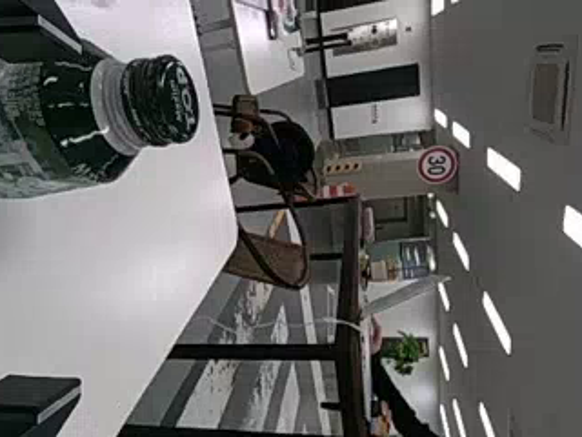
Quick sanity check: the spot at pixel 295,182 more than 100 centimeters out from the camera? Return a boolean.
True
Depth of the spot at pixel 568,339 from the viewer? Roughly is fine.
370 centimeters.
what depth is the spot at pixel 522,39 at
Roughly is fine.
400 centimeters.
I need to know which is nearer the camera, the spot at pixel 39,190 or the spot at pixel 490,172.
The spot at pixel 39,190.
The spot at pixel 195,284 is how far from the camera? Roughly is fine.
48 centimeters.
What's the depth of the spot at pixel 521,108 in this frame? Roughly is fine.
422 centimeters.
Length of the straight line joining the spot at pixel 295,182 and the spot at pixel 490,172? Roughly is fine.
446 centimeters.
